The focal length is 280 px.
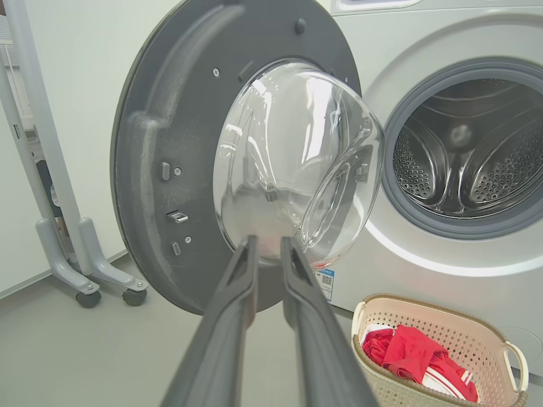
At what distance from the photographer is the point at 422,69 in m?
0.504

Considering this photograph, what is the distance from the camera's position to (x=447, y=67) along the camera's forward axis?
482 mm

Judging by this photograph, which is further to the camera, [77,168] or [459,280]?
[77,168]

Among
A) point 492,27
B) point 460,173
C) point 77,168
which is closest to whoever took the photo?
point 492,27

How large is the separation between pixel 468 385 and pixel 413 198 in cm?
37.9

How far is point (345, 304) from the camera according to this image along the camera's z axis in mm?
738

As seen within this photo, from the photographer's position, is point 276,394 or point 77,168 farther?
point 77,168

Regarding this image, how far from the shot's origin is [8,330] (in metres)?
0.586

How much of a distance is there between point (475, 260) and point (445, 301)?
0.117m

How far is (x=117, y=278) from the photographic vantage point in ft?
2.461

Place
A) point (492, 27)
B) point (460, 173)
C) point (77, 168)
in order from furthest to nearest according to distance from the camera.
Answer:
point (77, 168) → point (460, 173) → point (492, 27)

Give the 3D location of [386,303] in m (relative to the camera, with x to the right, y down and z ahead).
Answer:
(0.267, 0.233, 0.626)

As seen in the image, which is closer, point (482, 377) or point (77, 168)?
point (482, 377)

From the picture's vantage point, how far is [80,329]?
606 millimetres

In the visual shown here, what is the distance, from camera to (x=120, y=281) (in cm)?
74.2

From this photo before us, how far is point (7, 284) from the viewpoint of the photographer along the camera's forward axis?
2.427 ft

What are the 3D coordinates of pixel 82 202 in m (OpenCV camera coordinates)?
(-0.543, -0.004, 0.797)

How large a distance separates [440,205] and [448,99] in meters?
0.209

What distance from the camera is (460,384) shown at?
1.580ft

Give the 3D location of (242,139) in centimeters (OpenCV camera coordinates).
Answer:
(-2.7, -6.2, 27.6)

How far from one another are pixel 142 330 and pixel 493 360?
2.358ft

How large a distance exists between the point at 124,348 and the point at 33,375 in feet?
0.540

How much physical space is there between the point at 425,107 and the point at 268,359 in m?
0.606
